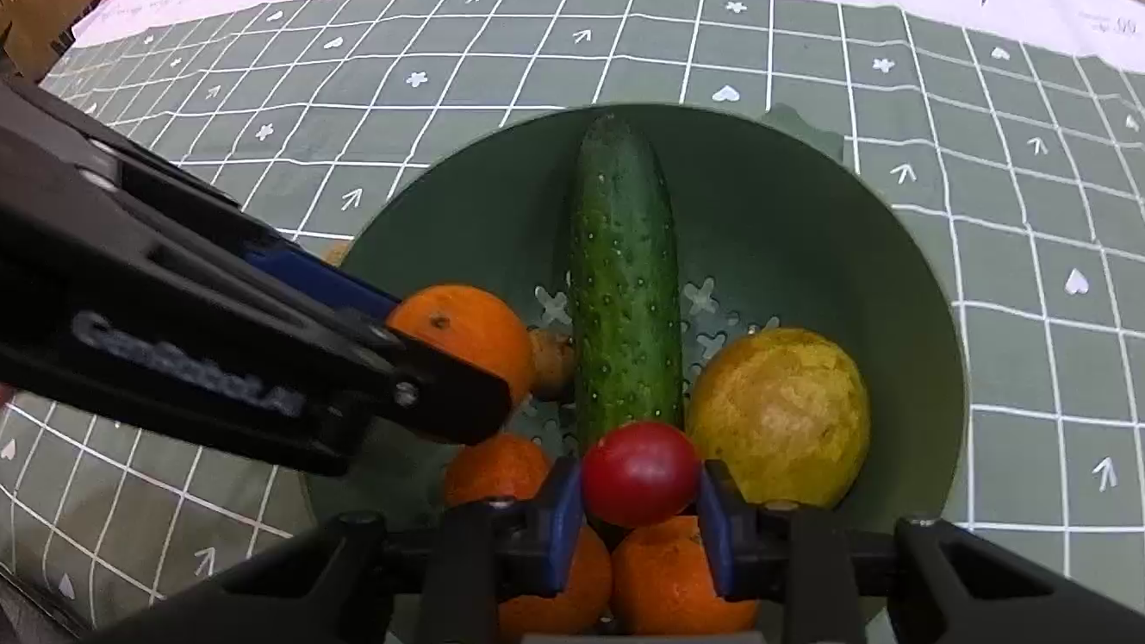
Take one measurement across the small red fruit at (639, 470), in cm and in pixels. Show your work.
Actual span ~ 2.4 cm
Edge pixels: (627, 424), (653, 523)
Span in the image = sqrt((653 - 627)**2 + (523 - 424)**2) = 102 px
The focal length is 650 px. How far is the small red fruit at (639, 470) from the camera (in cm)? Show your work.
Depth = focal length * actual span / span in the image = 650 * 2.4 / 102 = 15.3 cm
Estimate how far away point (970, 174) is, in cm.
30.9
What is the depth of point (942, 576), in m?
0.071
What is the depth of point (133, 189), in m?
0.108
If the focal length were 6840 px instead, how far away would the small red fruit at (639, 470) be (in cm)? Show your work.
Depth = focal length * actual span / span in the image = 6840 * 2.4 / 102 = 160.9 cm
